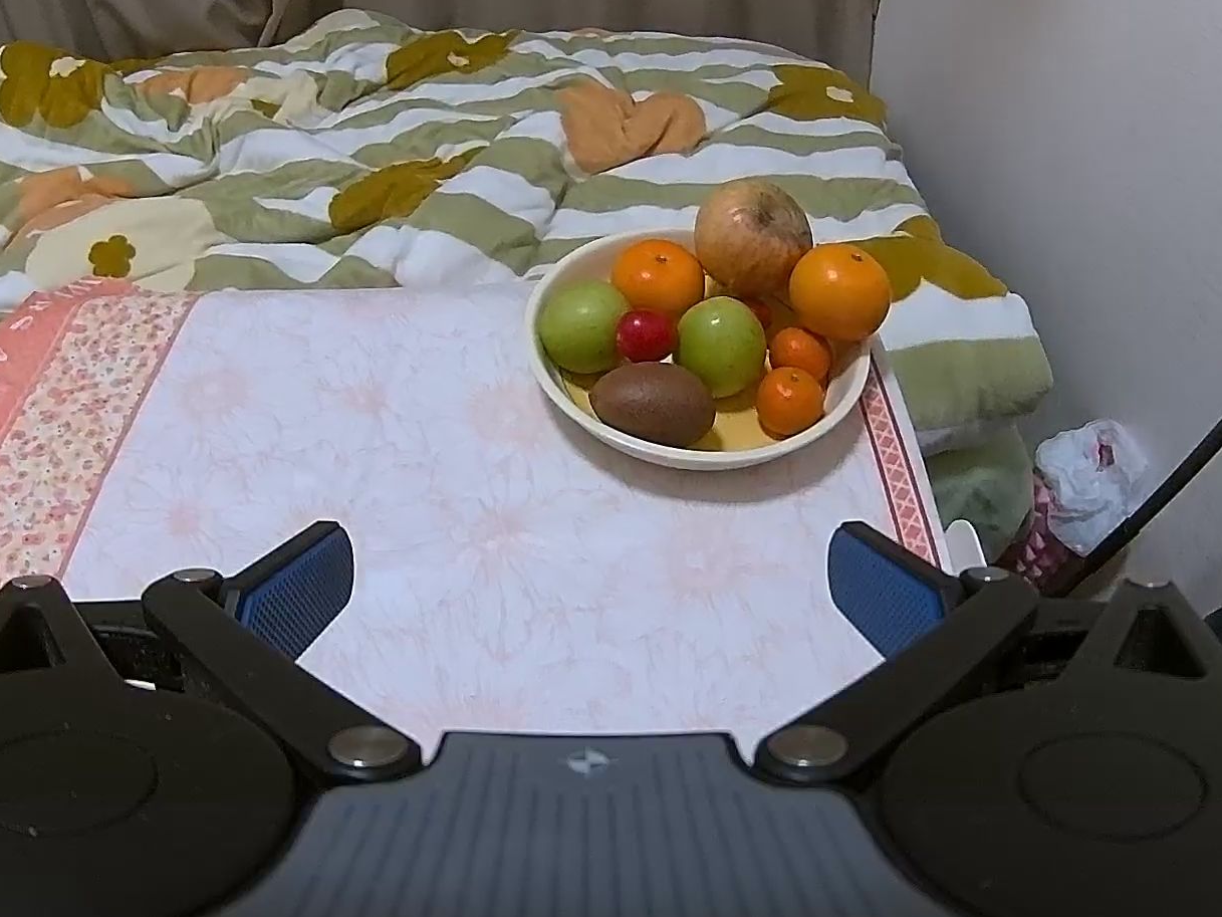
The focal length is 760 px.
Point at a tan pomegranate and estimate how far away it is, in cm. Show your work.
Location: (753, 235)
Endpoints: (698, 212), (798, 263)
Span in pixels = √((798 - 698)² + (263 - 212)²) = 112 px
Actual span ≈ 6.7 cm
Depth = focal length · actual span / span in pixels = 760 · 6.7 / 112 = 45.5 cm
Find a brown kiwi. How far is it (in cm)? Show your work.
Location: (653, 401)
Endpoints: (591, 388), (714, 415)
Span in pixels = √((714 - 591)² + (415 - 388)²) = 126 px
Actual span ≈ 6.4 cm
Depth = focal length · actual span / span in pixels = 760 · 6.4 / 126 = 38.6 cm
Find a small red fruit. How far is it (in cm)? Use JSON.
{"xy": [645, 333], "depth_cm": 39.3}
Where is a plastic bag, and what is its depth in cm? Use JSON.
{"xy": [1087, 472], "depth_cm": 69.5}
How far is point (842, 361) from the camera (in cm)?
42.3
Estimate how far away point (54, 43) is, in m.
1.28
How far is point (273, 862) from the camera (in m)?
0.04
